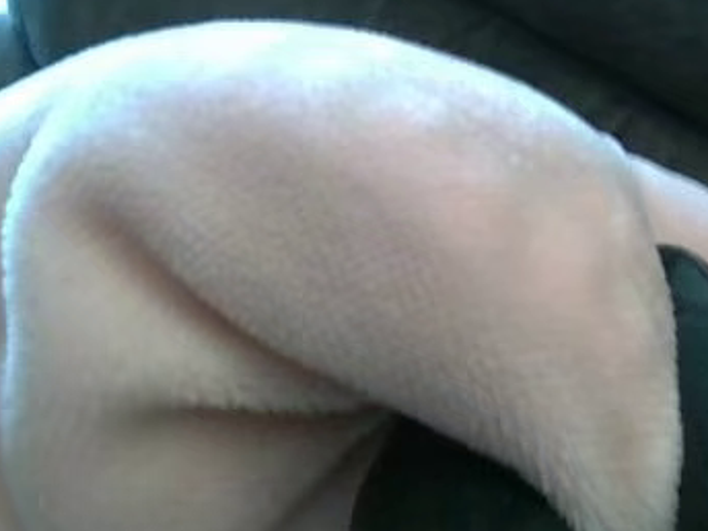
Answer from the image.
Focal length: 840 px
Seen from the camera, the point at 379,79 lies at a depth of 2.5 inches.
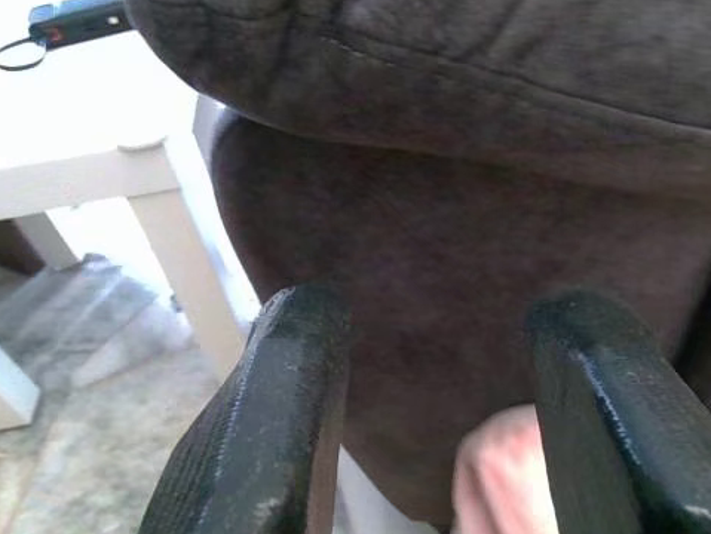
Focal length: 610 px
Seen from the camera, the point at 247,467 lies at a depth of 2.3 inches.
